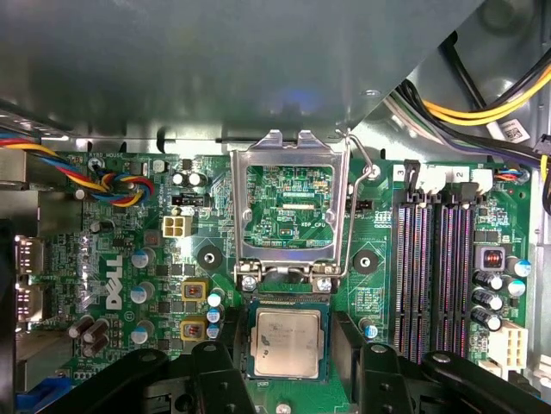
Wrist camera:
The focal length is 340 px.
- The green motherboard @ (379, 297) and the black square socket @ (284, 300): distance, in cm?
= 4.6
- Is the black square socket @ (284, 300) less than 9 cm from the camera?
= no
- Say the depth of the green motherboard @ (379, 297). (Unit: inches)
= 6.5
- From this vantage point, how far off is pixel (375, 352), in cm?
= 10.9
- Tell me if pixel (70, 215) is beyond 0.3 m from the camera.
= no
